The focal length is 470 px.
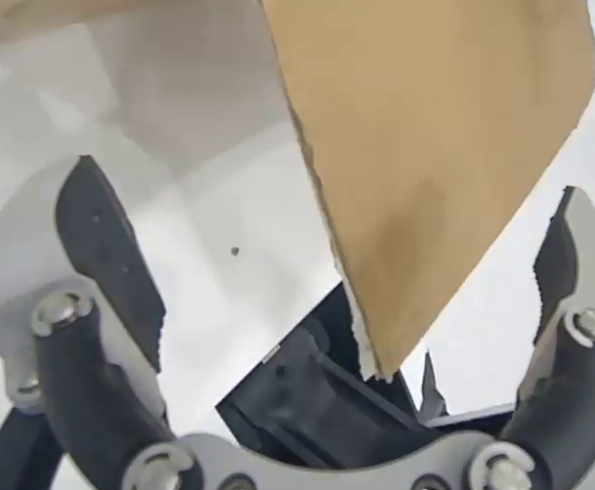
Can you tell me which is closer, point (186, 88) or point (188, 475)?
point (188, 475)

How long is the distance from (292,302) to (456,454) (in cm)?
27.6

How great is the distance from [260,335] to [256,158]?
0.116 meters

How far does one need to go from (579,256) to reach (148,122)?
0.698 feet

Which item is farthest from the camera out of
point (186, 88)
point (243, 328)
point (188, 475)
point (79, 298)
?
point (243, 328)

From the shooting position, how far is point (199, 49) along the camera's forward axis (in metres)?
0.257

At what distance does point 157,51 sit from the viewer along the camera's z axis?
0.239 meters

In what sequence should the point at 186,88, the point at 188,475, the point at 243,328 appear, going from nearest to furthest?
the point at 188,475, the point at 186,88, the point at 243,328

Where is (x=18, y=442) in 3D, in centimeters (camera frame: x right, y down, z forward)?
(-4.7, 3.3, 8.7)

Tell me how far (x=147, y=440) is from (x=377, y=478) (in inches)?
1.34

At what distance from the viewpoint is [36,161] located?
0.209 metres

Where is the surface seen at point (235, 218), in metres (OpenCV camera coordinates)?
(-0.037, -0.017, 0.292)

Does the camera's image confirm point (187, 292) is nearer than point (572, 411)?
No

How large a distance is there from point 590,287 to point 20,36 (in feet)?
0.719

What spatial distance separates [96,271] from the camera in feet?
0.310

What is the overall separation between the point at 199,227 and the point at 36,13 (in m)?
0.145

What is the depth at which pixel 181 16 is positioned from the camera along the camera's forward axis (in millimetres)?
245

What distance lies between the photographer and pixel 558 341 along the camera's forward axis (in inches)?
3.20

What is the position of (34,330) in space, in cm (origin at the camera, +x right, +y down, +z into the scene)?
(-4.3, 1.4, 8.2)

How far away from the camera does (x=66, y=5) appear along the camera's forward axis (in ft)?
0.492

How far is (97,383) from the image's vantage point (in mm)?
79

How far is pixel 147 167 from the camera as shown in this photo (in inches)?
9.67
